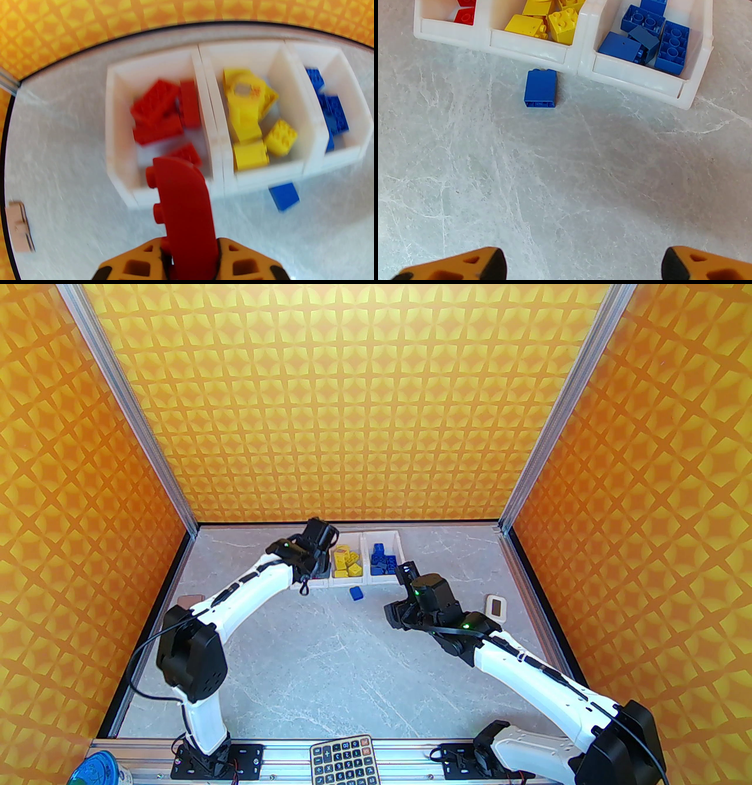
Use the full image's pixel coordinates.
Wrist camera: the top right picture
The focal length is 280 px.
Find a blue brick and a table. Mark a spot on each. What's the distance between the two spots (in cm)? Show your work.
Blue brick: pixel (540, 88), depth: about 29.2 cm
Table: pixel (575, 169), depth: about 27.1 cm
Gap across the image: about 9.0 cm
Depth gap = 29.2 - 27.1 = 2.1 cm
Total distance = sqrt(gap across the image^2 + depth gap^2) = sqrt(9.0^2 + 2.1^2) = 9.2 cm
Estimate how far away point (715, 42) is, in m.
0.331
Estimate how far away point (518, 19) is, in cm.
30.9
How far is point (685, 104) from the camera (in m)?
0.261
